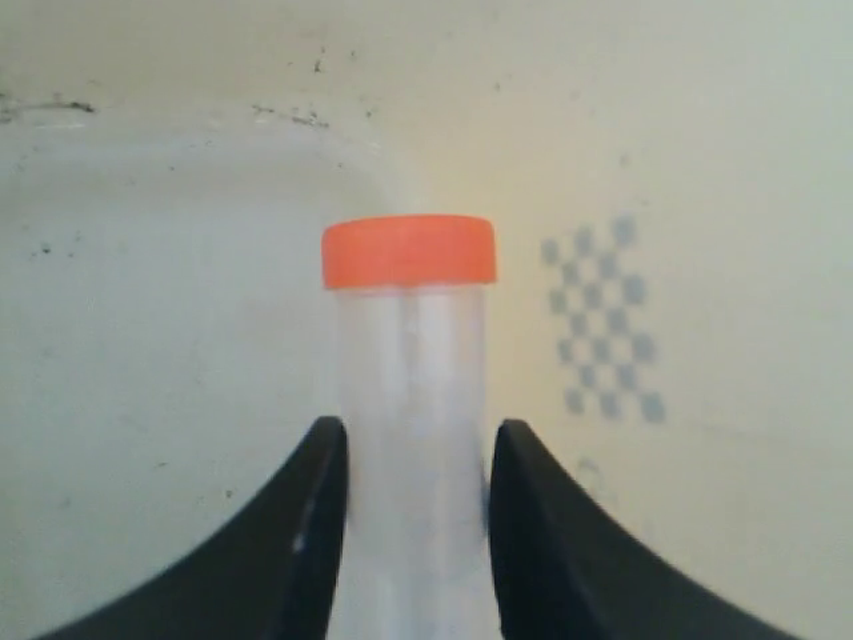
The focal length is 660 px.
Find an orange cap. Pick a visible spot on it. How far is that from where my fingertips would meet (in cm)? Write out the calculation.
Where the fingertips would meet: pixel (421, 465), depth ≈ 12.0 cm
Orange cap: pixel (395, 250), depth ≈ 10.4 cm
Forward = object depth - fingertip depth = 10.4 - 12.0 = -1.6 cm
Right of the fingertips ≈ -0.4 cm
Down from the fingertips ≈ -3.8 cm
Straight-line distance = √(forward² + right² + down²) = √((-1.6)² + (-0.4)² + (-3.8)²) = 4.1 cm
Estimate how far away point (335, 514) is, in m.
0.10
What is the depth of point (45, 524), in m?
0.16
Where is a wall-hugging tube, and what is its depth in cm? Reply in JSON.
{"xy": [407, 276], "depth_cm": 10.4}
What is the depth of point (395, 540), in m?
0.12
